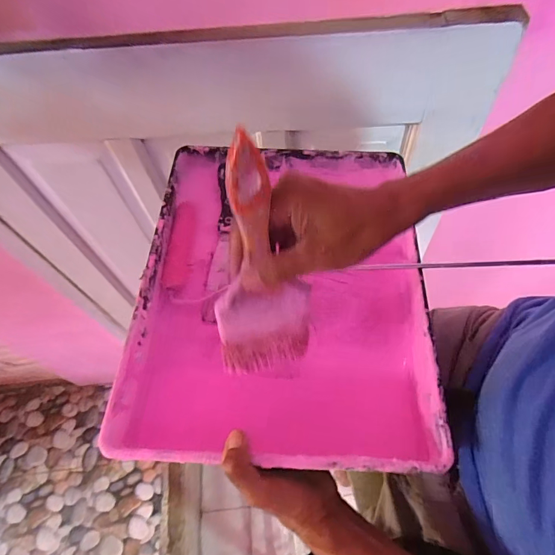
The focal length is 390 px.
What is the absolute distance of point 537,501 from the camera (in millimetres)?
241

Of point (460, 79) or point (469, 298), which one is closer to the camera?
point (460, 79)

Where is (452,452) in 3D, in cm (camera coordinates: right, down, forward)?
(13.5, 13.4, 29.7)

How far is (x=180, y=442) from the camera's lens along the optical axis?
385mm

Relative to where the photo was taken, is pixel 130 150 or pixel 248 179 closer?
pixel 248 179

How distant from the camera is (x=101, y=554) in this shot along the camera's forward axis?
1.636m

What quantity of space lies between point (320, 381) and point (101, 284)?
0.728 metres

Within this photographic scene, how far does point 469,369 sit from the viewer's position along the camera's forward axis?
365mm

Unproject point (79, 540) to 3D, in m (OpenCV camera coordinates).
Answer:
(-0.853, 1.130, 1.664)

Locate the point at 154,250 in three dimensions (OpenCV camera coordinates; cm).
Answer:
(-12.8, -2.8, 40.2)

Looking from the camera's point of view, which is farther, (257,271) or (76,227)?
(76,227)

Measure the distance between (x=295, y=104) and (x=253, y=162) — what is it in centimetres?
36.0

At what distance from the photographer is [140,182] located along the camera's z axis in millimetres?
649

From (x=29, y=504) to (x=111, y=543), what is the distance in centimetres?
44.7

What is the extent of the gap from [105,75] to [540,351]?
541 mm

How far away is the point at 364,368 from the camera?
1.328ft

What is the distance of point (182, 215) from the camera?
0.453 metres

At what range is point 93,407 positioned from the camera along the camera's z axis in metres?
1.959

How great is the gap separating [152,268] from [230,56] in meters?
0.273

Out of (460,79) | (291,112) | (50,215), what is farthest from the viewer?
(50,215)

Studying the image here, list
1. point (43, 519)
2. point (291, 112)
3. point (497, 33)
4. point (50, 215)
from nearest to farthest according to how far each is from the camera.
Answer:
point (497, 33)
point (291, 112)
point (50, 215)
point (43, 519)

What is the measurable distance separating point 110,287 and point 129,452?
736mm

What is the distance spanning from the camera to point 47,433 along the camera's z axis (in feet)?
6.289
